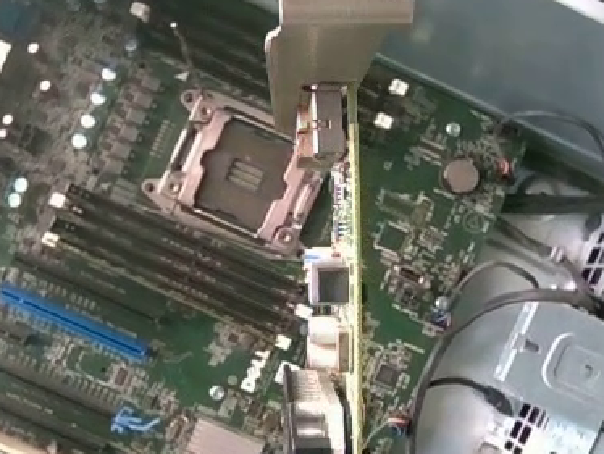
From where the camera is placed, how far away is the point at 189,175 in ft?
1.20

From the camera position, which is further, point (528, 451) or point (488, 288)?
point (488, 288)

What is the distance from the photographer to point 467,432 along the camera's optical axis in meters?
0.38

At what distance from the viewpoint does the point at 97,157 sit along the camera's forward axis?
0.37 metres

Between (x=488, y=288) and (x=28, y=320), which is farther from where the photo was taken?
(x=488, y=288)

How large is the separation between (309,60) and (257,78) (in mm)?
240

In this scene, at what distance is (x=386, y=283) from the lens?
0.37 m

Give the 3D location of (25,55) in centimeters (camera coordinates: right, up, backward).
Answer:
(-15.7, 9.6, -36.8)

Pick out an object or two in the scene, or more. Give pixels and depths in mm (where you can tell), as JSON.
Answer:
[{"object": "CPU socket", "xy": [246, 175], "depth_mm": 368}, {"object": "silver metal bracket", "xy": [317, 31]}, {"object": "gpu", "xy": [341, 386]}]

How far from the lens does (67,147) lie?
1.205ft

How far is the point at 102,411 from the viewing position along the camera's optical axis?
0.35m

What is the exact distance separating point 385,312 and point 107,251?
0.536 ft

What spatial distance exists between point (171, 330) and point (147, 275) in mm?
34

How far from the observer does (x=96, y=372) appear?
35.8 cm

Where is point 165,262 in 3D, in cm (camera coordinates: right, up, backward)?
(-7.8, -2.1, -36.2)

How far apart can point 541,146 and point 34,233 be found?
0.988 feet

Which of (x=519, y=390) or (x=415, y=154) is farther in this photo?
(x=415, y=154)

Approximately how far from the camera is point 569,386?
290mm
